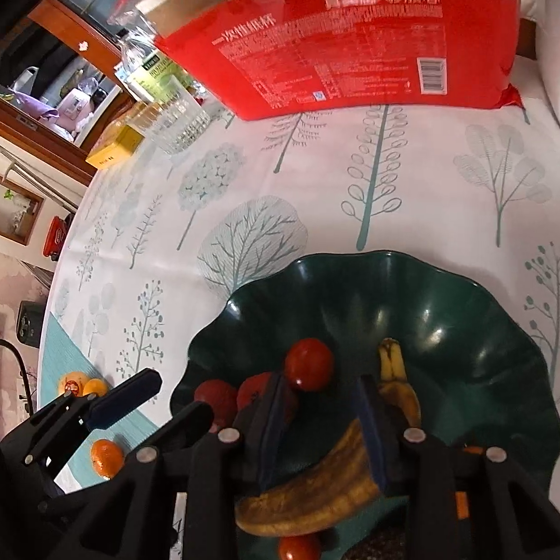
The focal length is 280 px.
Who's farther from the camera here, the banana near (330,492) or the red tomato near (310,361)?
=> red tomato
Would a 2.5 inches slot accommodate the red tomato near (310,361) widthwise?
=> yes
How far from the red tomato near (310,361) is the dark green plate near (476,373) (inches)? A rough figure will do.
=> 3
